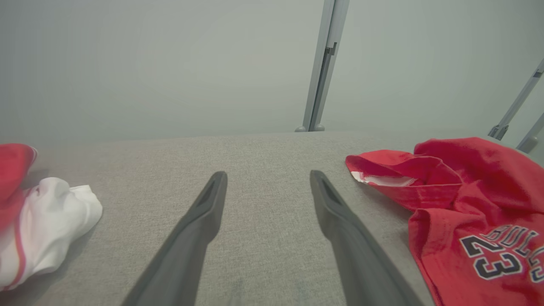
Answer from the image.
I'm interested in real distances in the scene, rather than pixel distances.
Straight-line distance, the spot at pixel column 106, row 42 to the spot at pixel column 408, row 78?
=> 35.1 inches.
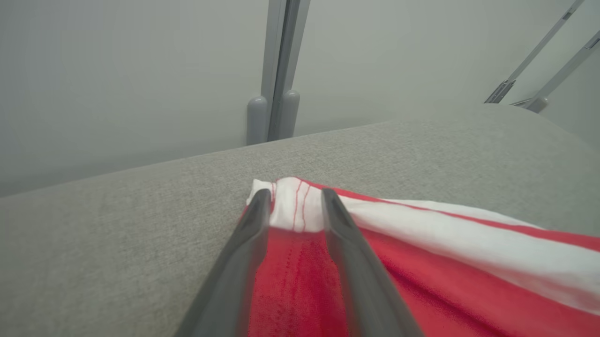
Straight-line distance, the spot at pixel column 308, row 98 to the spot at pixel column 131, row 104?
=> 12.9 inches.
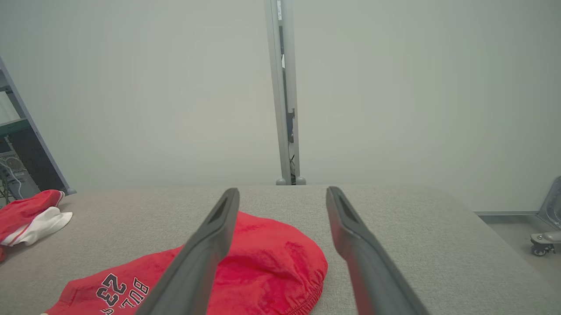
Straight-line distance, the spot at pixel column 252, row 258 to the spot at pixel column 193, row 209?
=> 9.5 inches.
